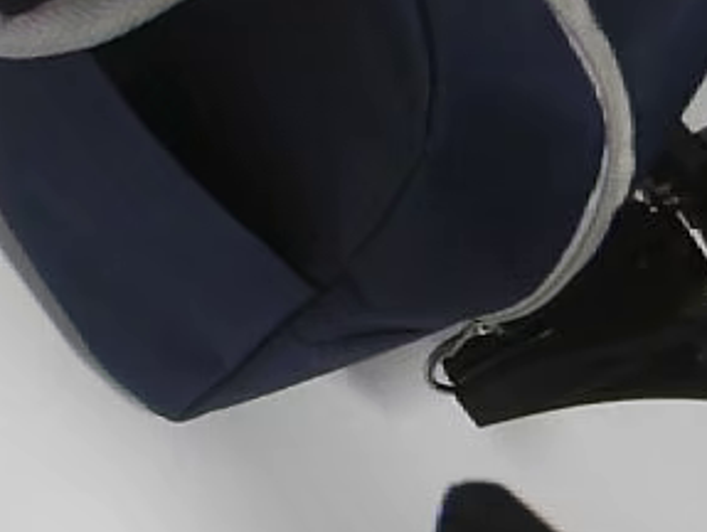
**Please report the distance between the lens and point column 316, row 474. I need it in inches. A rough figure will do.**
16

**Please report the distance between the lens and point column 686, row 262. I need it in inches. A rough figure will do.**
12

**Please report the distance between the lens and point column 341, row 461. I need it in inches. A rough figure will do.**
16

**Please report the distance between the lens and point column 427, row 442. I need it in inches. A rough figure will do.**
17

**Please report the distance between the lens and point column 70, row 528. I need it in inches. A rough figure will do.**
15

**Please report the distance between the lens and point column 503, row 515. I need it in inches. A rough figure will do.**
4

